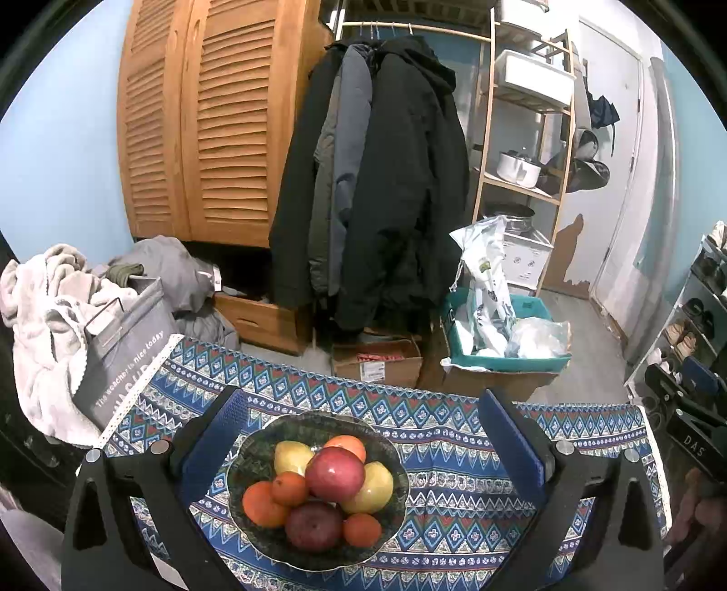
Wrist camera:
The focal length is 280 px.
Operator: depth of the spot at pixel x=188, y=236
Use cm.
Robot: 78.6 centimeters
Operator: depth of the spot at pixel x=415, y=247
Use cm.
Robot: 69.8 centimeters
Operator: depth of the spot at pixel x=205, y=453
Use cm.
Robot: 7.1 centimeters
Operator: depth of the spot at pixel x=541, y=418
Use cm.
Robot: 42.2 centimeters
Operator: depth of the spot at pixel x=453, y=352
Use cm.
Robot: 64.8 centimeters
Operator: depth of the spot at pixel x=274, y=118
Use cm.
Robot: 54.7 centimeters
